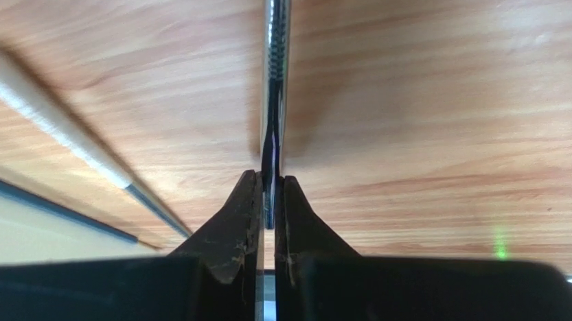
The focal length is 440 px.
What's the depth to the surface at (94, 33)? Measure in centimeters. 9.3
What's the depth to the surface at (470, 166)? Measure in centimeters. 14.0
What's the depth to the surface at (32, 83)? Measure in centimeters. 11.5
What's the depth to the surface at (559, 46)? Measure in centimeters. 8.5
What's the depth to the surface at (382, 202)? Measure in centimeters. 17.9
What's the depth to the surface at (506, 177)? Measure in centimeters. 14.5
I'd like the distance from the camera to the surface at (417, 223). Measure in centimeters. 20.1
